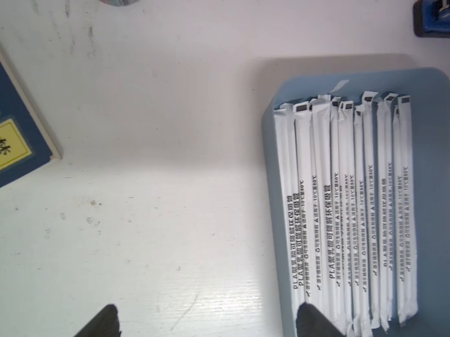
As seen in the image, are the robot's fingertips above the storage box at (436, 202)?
No.
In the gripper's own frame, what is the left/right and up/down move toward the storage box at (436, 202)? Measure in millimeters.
Right 233 millimeters, down 24 millimeters.
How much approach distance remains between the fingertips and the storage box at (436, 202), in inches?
5.4 inches.
